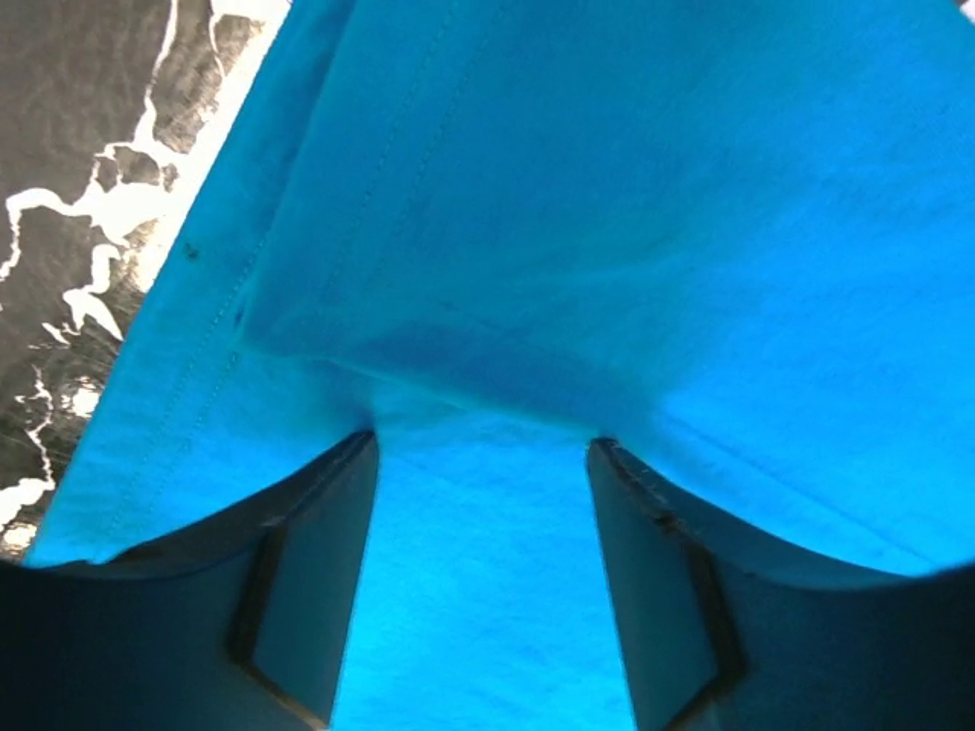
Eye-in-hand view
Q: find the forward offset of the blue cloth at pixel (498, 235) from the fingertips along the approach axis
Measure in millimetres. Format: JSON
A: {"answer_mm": 16}
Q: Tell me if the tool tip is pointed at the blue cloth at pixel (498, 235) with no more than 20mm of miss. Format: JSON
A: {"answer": false}
